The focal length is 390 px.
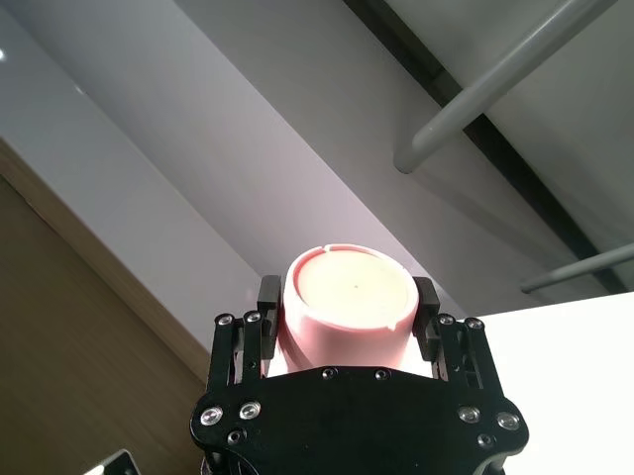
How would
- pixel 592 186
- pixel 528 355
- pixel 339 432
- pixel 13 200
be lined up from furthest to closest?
pixel 13 200 → pixel 592 186 → pixel 528 355 → pixel 339 432

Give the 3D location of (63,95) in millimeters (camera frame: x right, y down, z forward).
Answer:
(-688, -395, 1041)

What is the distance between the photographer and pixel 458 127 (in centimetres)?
63.4

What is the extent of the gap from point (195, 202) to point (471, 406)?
1.027 m

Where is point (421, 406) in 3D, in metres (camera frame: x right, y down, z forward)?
(0.028, 0.044, 0.105)

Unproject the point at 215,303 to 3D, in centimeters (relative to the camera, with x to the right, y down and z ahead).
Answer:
(-27.5, 16.3, 103.4)

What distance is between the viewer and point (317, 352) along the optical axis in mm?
146

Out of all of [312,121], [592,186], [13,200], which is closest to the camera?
[312,121]

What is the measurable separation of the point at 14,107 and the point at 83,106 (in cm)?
15.4

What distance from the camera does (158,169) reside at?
1064mm

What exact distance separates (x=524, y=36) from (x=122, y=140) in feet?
3.216

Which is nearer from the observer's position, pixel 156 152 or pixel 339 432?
pixel 339 432

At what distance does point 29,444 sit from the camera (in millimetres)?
785

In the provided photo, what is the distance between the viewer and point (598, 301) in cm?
39.4

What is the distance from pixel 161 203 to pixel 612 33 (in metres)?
1.017

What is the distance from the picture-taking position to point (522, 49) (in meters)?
0.517

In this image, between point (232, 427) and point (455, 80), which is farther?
point (455, 80)

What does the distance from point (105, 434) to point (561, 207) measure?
1.128 meters

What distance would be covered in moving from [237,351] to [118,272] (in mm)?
983

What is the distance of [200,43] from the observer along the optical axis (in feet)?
2.216

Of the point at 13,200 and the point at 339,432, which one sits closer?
the point at 339,432

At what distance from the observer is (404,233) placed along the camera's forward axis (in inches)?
26.58

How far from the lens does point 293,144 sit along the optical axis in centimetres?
68.1
